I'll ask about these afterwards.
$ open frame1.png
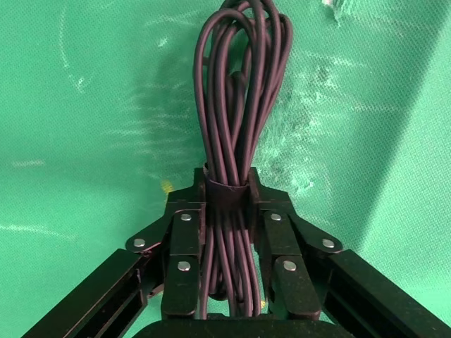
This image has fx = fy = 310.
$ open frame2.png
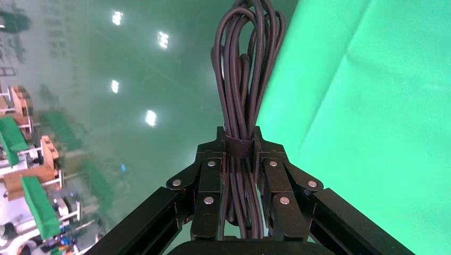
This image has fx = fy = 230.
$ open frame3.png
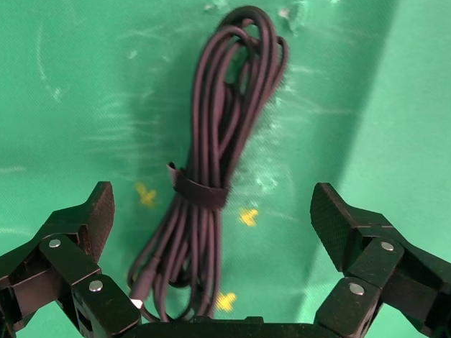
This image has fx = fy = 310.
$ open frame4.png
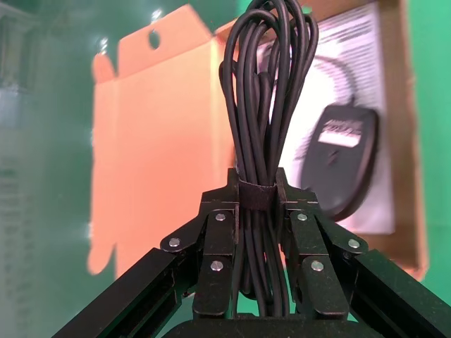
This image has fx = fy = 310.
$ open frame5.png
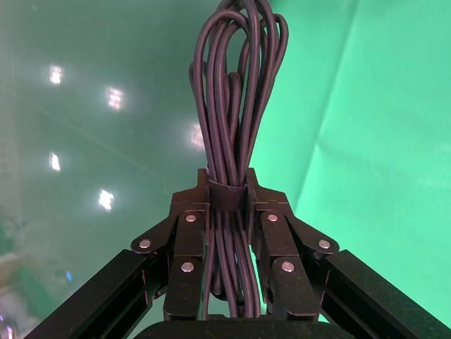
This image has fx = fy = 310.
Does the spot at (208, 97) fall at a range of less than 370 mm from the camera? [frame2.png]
no
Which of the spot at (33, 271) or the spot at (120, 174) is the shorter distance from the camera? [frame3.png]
spot at (33, 271)
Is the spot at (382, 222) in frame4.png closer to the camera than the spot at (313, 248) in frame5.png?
no
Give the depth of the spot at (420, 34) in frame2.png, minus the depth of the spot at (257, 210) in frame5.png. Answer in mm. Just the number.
193
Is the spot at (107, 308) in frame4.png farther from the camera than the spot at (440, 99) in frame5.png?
no
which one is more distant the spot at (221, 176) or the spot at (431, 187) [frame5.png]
spot at (431, 187)
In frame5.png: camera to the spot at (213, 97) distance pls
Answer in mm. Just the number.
143
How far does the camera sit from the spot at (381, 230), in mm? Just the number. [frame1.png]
190
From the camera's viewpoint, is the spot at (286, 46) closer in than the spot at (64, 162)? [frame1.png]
yes
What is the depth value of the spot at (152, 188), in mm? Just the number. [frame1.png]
177
